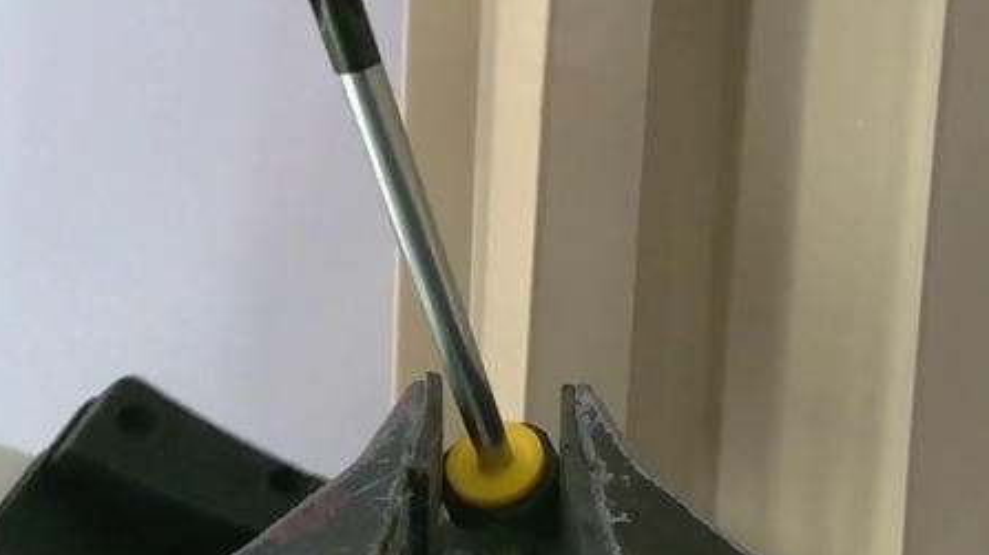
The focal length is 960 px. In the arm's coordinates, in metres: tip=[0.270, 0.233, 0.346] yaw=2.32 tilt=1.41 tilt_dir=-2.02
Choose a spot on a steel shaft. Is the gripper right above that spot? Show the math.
Steel shaft: pixel (405, 204)
Spot straight below the gripper: right of the picture
Error right in the picture ≈ 0.034 m, ignoring height (the point only appears left of the landing spot because of the viewpoint)
Error up in the picture ≈ 0.016 m
Picture right, in the arm's axes = (cos(yaw), sin(yaw)) = (cos(2.32), sin(2.32)) = (-0.681, 0.732)
Picture up, in the arm's axes = (-sin(yaw), cos(yaw)) = (-0.732, -0.681)
Move = error right × picture right + error up × picture up = 0.034 × (-0.681, 0.732) + 0.016 × (-0.732, -0.681) = (-0.035, 0.014) m
New position = tip + move = (0.270, 0.233) + (-0.035, 0.014) = (0.235, 0.247) m
Length of the move = √((-0.035)² + 0.014²) = 0.038 m
Lined up (within 0.02 m)? 0.038 ≥ 0.02, so no
